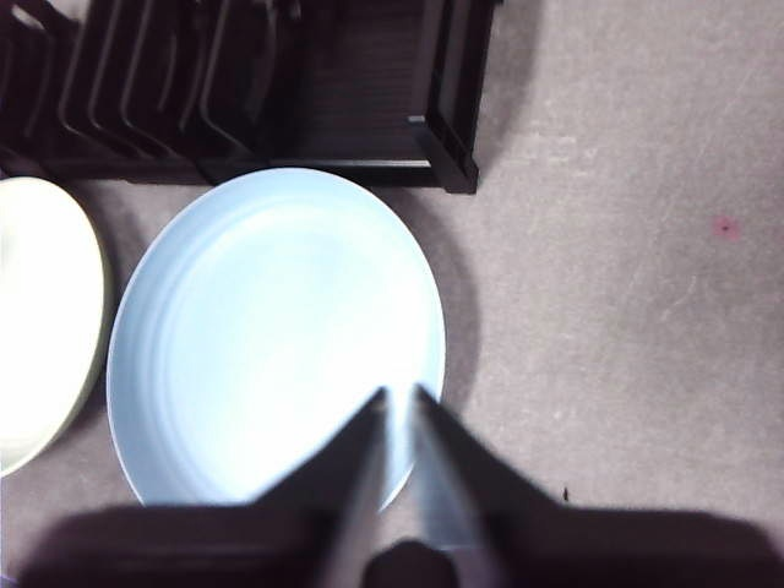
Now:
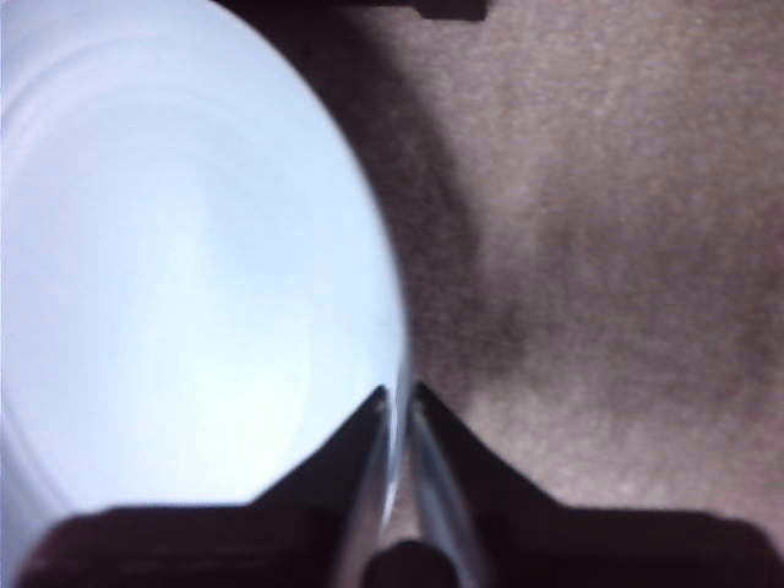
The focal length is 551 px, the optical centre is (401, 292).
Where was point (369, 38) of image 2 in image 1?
[420, 201]
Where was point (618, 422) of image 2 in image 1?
[550, 379]
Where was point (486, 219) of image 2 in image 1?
[479, 282]
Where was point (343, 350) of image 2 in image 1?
[403, 354]
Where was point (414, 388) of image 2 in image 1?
on the gripper
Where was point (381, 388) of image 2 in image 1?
on the gripper
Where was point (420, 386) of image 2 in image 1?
on the gripper
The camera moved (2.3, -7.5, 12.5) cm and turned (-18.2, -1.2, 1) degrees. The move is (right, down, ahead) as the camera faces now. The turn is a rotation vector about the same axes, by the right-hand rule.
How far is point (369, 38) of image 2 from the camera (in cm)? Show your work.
In image 1: (420, 201)
Lens distortion: small
Corrected for the turn = (420, 201) rotated by (18.2, 1.2, -1) degrees = (431, 4)
Disparity in x = 431 − 369 = 62 px
Pixels from centre = 431 − 401 = 30 px
Depth = (focal length × move right − pixels from centre × move ahead) / disparity = (551 × 2.3 − 30 × 12.5) / 62 = (1267.3 − 375) / 62 = 892.3 / 62 = 14.4 cm
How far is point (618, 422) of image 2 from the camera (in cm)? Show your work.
In image 1: (550, 379)
Lens distortion: small
Corrected for the turn = (550, 379) rotated by (18.2, 1.2, -1) degrees = (563, 200)
Disparity in y = 200 − 422 = -222 px
Pixels from centre = 200 − 292 = -92 px
Depth = (focal length × move down − pixels from centre × move ahead) / disparity = (551 × (-7.5) − (-92) × 12.5) / (-222) = (-4132.5 − (-1150)) / (-222) = -2982.5 / (-222) = 13.4 cm
